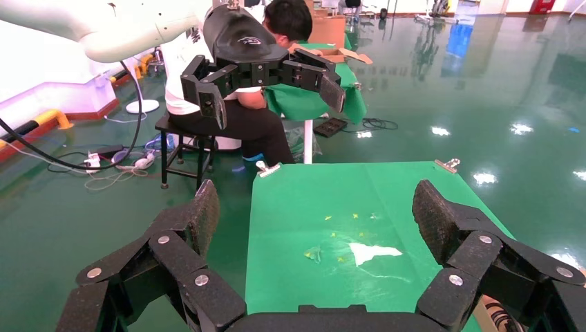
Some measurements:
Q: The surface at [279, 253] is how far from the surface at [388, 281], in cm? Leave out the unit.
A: 22.8
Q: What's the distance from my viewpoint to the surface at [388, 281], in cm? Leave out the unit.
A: 59.0
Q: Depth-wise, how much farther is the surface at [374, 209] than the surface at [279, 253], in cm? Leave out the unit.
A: 10.9
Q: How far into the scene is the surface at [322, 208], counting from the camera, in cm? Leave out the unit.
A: 77.2
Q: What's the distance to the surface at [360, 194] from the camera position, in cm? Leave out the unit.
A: 81.6
